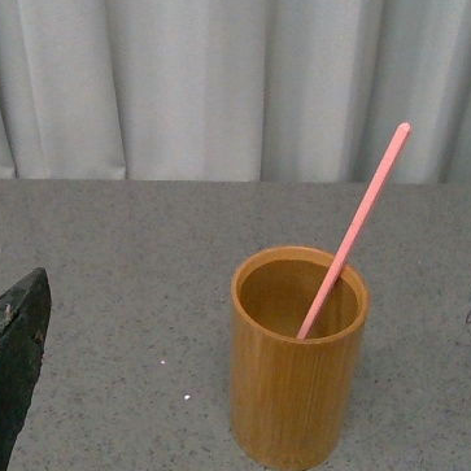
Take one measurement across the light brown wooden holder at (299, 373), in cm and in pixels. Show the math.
Physical size ≈ 7.5 cm
Edges: (231, 357), (357, 359)
Size in pixels = sqrt((357 - 231)^2 + (359 - 357)^2) = 126 px
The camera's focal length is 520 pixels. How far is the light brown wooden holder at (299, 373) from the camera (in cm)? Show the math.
Distance = focal length * physical size / size in pixels = 520 * 7.5 / 126 = 31.0 cm
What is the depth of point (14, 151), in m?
0.670
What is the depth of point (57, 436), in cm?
36.7
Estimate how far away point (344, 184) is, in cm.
65.2
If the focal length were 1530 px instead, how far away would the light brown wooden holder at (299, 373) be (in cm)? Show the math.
Distance = focal length * physical size / size in pixels = 1530 * 7.5 / 126 = 91.1 cm
